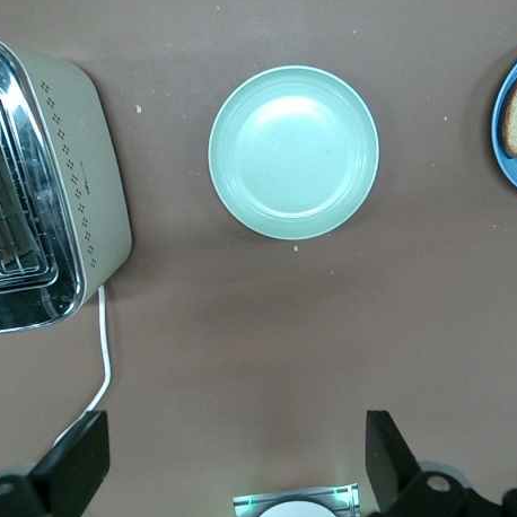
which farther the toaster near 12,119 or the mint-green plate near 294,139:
the mint-green plate
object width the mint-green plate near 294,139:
19.8 cm
